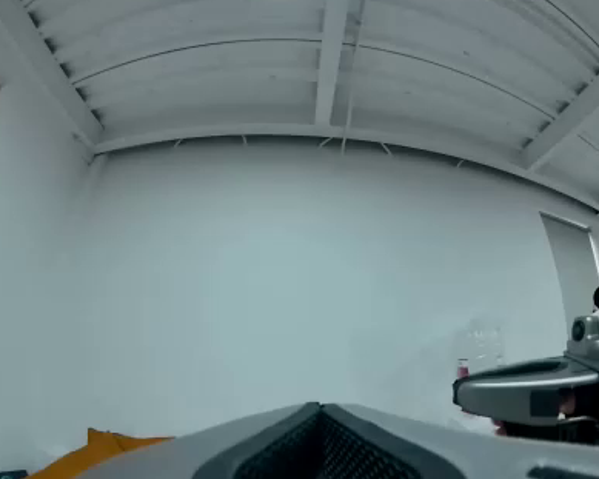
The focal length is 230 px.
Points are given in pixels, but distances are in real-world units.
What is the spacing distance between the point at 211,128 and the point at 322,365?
1850mm

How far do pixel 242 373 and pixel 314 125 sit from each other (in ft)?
5.684

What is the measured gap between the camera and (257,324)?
4.080ft

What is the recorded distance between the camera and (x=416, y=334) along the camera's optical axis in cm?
119.3

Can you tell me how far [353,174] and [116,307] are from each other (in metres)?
1.906

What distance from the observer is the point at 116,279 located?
138.4 centimetres

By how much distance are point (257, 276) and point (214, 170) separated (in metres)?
0.956

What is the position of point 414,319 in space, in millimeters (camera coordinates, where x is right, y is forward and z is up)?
(702, 1241, -465)

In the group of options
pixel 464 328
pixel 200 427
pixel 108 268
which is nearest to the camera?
pixel 200 427

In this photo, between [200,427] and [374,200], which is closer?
[200,427]

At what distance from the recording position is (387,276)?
4.516 feet

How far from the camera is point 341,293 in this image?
4.352 feet

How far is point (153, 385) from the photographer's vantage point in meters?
1.064

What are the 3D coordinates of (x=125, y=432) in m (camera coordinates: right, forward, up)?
(-1.094, 0.914, -1.068)

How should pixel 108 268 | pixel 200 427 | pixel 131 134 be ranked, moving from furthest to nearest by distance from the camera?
1. pixel 131 134
2. pixel 108 268
3. pixel 200 427

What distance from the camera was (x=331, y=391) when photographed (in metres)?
1.054

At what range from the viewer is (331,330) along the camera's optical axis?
4.005ft

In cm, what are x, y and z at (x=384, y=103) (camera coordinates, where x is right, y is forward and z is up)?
(62.5, 169.0, 107.9)

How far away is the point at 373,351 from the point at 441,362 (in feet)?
1.472

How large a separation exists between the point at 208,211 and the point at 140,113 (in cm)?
120.7

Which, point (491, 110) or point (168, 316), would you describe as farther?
point (491, 110)

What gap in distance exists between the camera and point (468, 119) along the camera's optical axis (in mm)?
1655
